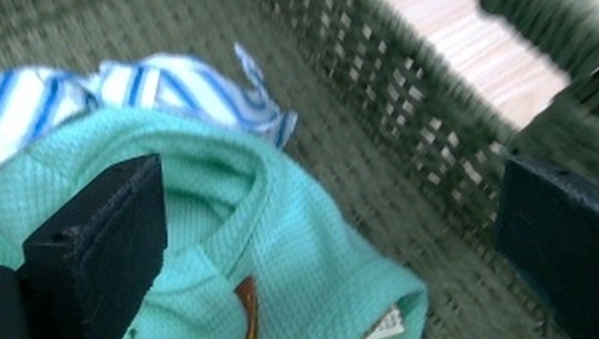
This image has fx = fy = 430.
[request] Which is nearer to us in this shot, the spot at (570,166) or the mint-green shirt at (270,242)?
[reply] the spot at (570,166)
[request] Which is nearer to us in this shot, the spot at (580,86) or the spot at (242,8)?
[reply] the spot at (580,86)
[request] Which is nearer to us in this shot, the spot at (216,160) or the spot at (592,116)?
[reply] the spot at (592,116)
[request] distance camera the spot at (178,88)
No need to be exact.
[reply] approximately 7 inches
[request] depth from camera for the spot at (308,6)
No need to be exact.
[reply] approximately 8 inches
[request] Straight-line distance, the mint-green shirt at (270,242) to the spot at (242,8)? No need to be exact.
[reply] approximately 6 inches
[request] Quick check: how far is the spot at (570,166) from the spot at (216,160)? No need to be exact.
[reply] approximately 4 inches
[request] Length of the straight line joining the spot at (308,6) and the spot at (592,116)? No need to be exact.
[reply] approximately 5 inches
